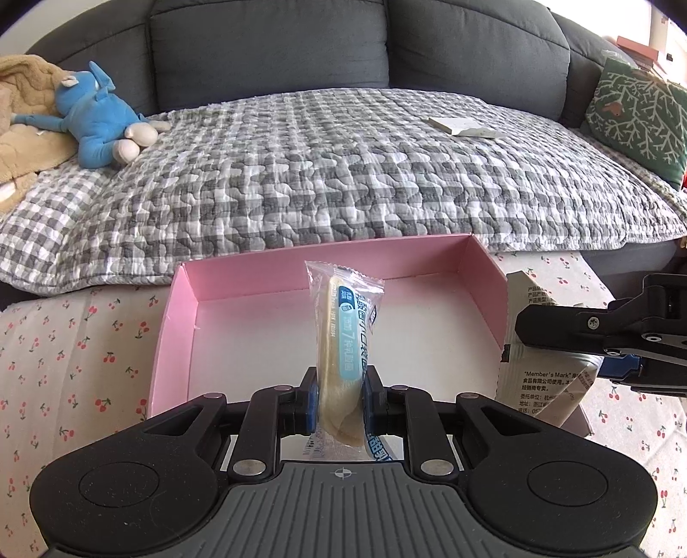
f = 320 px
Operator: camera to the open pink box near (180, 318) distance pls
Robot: approx. 21.5 centimeters
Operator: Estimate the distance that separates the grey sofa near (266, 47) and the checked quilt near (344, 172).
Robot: approx. 50.1 centimeters
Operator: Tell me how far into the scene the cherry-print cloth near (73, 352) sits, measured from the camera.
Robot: approx. 21.7 centimeters
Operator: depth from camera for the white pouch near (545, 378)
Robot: approx. 11.4 centimeters
